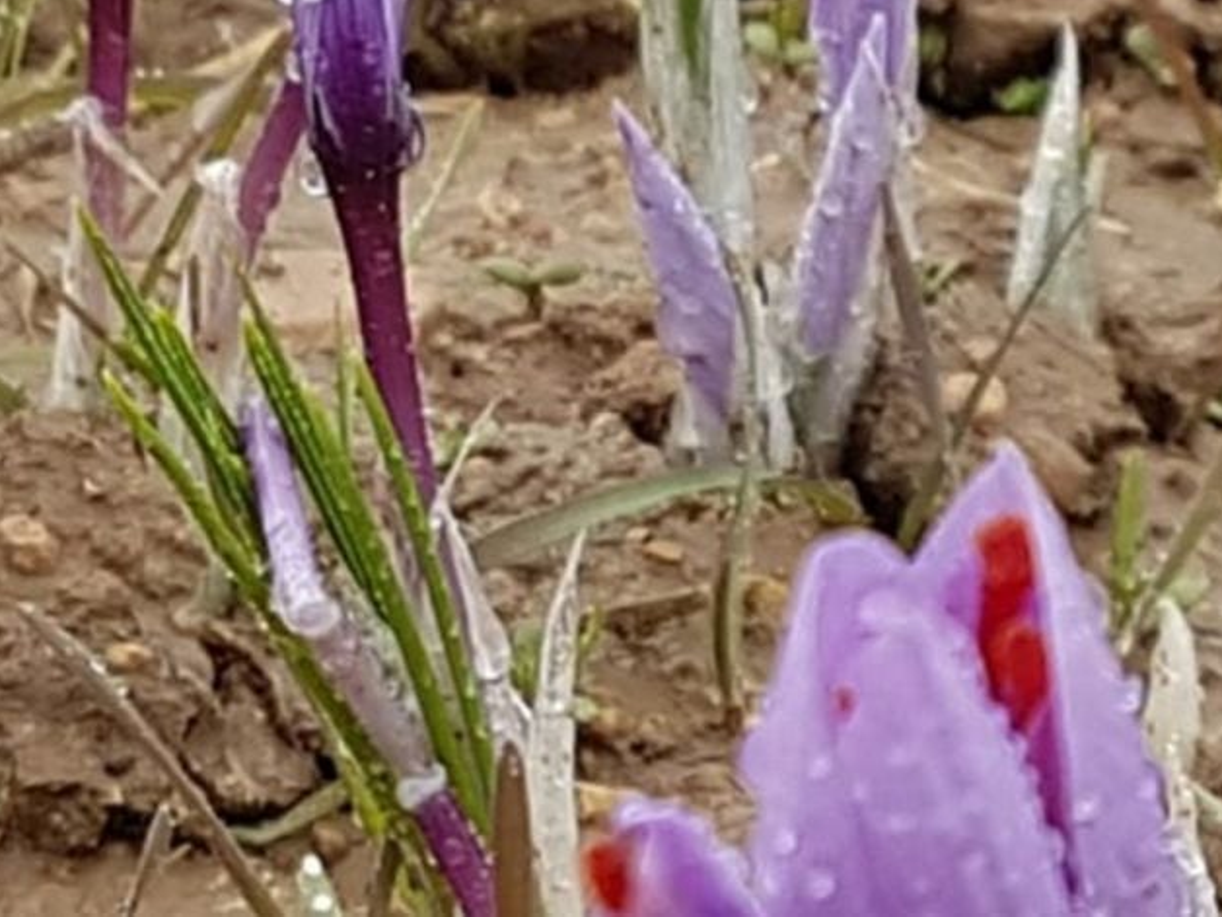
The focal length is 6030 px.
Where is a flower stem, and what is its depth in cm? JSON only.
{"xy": [386, 308], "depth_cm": 32.7}
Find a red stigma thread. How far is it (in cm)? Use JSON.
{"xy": [1010, 620], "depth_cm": 26.0}
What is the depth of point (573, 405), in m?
0.401
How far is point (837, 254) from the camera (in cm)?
37.7
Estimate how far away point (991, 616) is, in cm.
26.0
